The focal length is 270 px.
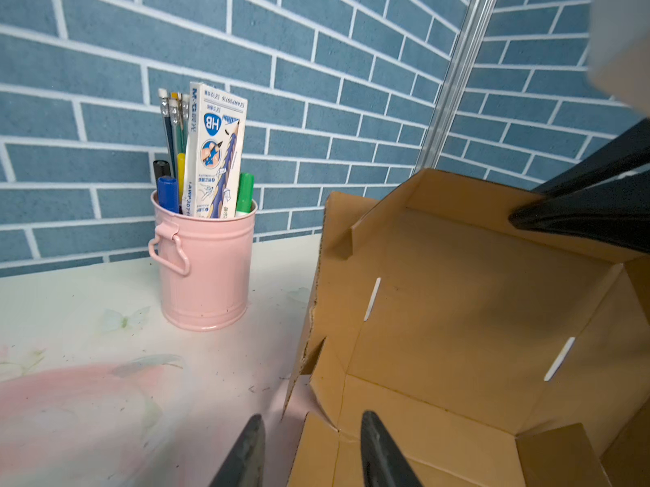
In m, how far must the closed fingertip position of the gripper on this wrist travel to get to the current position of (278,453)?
0.14

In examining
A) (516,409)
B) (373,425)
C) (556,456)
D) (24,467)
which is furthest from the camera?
(516,409)

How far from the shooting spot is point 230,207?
0.935 ft

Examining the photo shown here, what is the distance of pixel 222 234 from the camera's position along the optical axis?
24.5cm

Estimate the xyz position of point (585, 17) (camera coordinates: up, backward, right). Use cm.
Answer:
(34.4, -50.4, 42.4)

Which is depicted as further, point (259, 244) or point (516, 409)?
point (259, 244)

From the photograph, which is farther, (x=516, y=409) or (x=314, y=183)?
(x=314, y=183)

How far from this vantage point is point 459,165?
2.185 ft

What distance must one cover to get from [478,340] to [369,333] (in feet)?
0.28

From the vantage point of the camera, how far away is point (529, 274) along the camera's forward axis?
20.2 centimetres

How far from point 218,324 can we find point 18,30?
302 mm

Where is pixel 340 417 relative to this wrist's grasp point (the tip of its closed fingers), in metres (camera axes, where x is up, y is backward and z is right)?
(-0.077, -0.128, 0.018)

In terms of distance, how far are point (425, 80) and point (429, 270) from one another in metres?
0.54

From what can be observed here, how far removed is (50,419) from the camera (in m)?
0.18

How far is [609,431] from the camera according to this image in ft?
0.68

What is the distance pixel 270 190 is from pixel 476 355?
0.37m

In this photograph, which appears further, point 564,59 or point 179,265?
point 564,59

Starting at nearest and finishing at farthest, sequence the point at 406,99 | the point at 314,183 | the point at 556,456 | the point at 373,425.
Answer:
the point at 373,425 < the point at 556,456 < the point at 314,183 < the point at 406,99

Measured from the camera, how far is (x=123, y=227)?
1.137ft

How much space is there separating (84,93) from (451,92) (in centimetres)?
65.8

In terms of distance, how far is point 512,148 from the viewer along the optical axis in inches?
23.12

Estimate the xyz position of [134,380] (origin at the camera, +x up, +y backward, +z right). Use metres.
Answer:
(-0.108, -0.215, -0.161)

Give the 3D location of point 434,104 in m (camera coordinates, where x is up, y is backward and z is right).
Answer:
(0.292, -0.659, 0.246)

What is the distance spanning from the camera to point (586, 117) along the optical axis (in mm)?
508

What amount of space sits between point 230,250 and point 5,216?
249mm

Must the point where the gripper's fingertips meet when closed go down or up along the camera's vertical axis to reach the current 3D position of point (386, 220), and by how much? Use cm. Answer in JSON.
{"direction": "up", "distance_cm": 7.2}

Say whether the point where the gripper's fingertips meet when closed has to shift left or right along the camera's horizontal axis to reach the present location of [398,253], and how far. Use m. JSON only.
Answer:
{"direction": "right", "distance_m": 0.062}
